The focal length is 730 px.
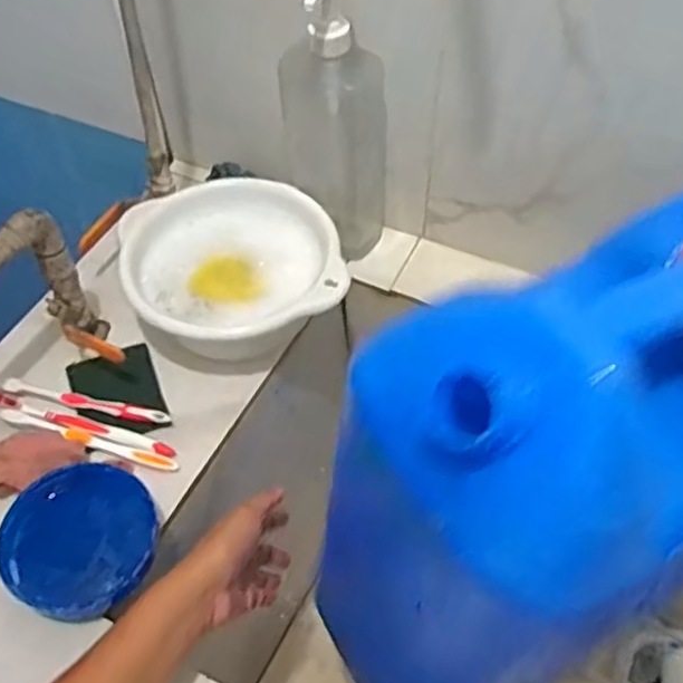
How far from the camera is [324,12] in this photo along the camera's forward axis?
62.0 centimetres

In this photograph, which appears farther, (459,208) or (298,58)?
(459,208)

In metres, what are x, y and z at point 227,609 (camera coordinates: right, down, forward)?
(-0.083, 0.195, 0.518)

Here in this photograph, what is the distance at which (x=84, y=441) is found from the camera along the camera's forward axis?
649mm

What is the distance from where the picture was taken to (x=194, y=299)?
0.687m

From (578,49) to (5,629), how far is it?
27.11 inches

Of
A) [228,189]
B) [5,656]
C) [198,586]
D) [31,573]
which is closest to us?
[198,586]

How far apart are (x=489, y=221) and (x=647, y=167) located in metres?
0.181

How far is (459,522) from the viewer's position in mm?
316

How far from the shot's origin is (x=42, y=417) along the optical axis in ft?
2.163

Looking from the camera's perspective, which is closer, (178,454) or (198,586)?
(198,586)

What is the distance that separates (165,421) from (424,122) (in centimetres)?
36.6

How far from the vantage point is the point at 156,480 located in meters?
0.633

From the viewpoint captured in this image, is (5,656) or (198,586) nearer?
(198,586)

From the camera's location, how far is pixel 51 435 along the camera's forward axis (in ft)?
2.069

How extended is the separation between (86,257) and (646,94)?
568 millimetres

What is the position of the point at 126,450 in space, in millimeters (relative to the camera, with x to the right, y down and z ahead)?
(-194, 98, 649)

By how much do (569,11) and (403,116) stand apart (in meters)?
0.173

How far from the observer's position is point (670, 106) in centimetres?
58.1

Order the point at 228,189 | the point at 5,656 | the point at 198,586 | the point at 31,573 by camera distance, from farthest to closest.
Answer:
the point at 228,189 → the point at 5,656 → the point at 31,573 → the point at 198,586

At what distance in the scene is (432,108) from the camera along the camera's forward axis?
683 millimetres

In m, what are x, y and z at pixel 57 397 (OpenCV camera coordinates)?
(-0.270, 0.054, 0.684)

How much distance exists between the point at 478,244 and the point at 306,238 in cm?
19.6
